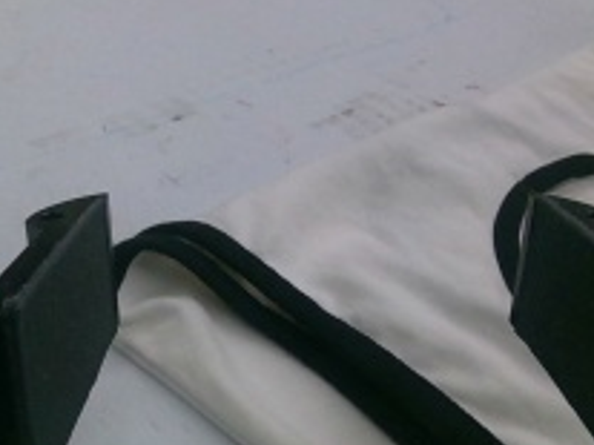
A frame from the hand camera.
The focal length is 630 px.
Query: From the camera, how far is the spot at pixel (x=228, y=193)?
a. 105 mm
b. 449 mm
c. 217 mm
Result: c.
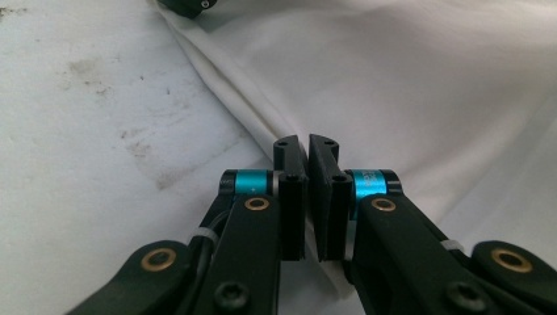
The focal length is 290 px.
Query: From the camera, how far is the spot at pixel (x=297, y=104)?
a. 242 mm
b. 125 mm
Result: b.
